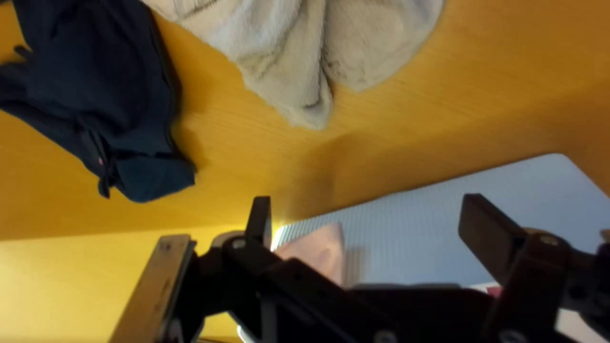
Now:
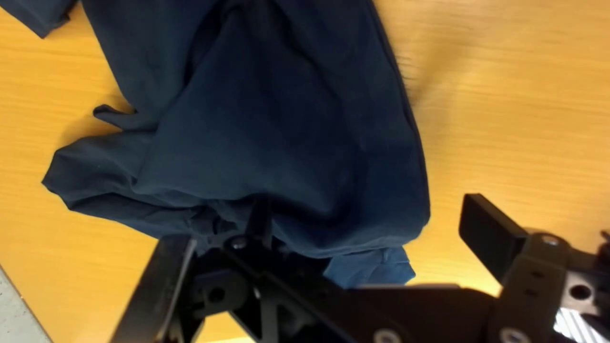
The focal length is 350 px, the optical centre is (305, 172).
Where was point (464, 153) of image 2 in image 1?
[221, 111]
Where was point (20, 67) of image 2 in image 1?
out of view
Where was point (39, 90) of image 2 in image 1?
out of view
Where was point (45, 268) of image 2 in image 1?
out of view
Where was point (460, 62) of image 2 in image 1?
[209, 59]
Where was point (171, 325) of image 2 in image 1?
on the gripper
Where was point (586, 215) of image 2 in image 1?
[290, 162]
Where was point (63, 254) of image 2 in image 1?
out of view
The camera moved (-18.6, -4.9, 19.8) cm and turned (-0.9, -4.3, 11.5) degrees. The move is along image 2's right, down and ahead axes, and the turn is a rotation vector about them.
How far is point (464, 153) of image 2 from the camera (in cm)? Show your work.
In image 1: (221, 111)
Lens distortion: small
Without the rotation = (221, 111) rotated by (0.9, 4.3, -11.5) degrees = (237, 122)
Shift in x = 237 - 464 = -227 px
Pixels from centre = 237 - 305 = -68 px
Depth = (focal length * move right - pixels from centre * move ahead) / shift = (350 * (-18.6) - (-68) * 19.8) / (-227) = (-6510 - (-1346.4)) / (-227) = -5163.6 / (-227) = 22.7 cm
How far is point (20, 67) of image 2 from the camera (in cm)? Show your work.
In image 1: out of view, so can't triangulate
Depth by eye ≈ 22.9 cm
